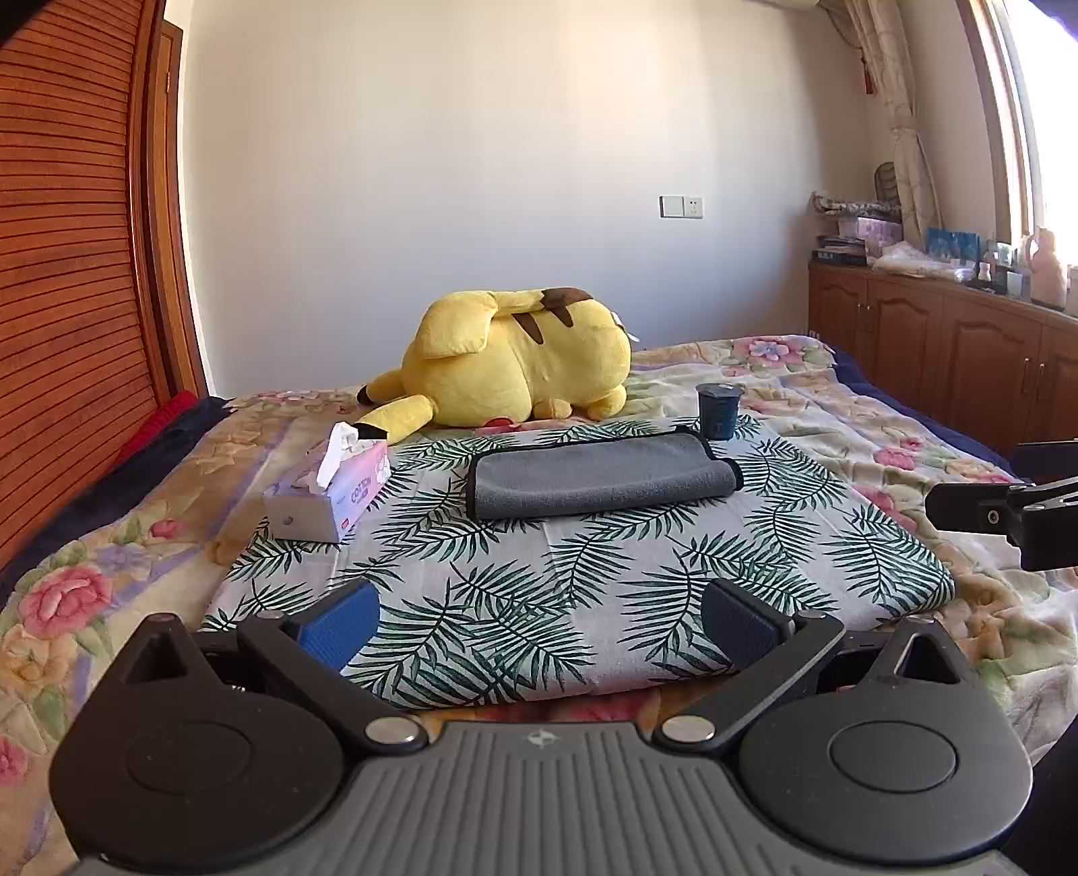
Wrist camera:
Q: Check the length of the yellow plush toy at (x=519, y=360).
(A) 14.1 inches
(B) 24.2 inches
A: A
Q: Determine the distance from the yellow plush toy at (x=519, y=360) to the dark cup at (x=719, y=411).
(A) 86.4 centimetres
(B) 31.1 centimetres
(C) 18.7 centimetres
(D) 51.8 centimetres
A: B
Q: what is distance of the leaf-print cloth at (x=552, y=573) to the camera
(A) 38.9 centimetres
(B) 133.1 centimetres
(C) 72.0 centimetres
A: A
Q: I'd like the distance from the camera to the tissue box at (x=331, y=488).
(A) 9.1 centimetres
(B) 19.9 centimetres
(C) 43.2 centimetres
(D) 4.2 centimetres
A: C
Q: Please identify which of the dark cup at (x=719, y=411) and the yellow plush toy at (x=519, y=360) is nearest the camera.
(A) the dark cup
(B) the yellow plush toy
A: A
